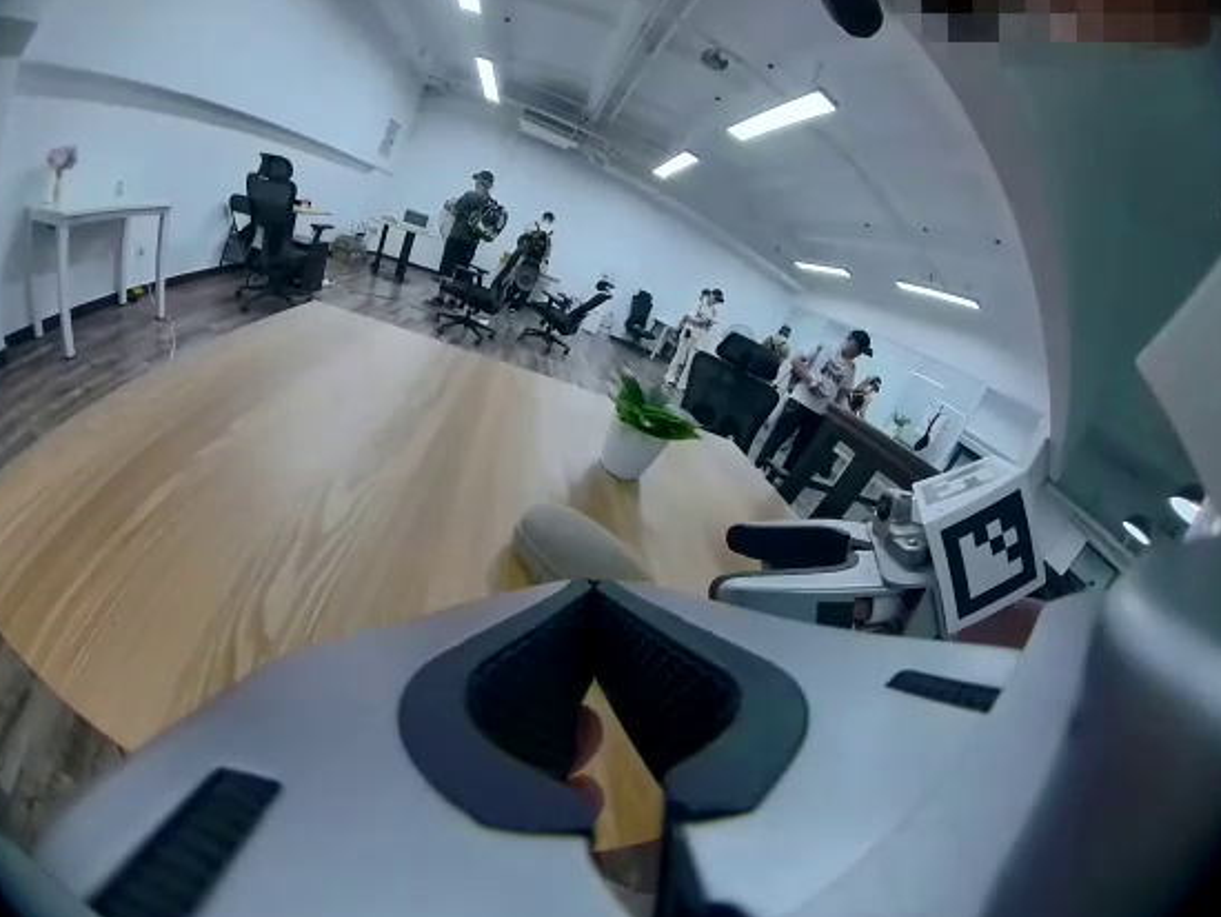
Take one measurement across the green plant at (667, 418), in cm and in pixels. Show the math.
Real size ≈ 13.6 cm
Opposite edges: (618, 393), (697, 433)
Size in the image = √((697 - 618)² + (433 - 393)²) = 89 px
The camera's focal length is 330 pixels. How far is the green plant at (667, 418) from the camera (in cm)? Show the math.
Depth = focal length · real size / size in the image = 330 · 13.6 / 89 = 50.4 cm
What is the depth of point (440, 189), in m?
4.405
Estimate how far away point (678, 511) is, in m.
0.527
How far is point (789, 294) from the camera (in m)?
6.148
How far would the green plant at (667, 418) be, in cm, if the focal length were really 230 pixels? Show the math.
Depth = focal length · real size / size in the image = 230 · 13.6 / 89 = 35.1 cm
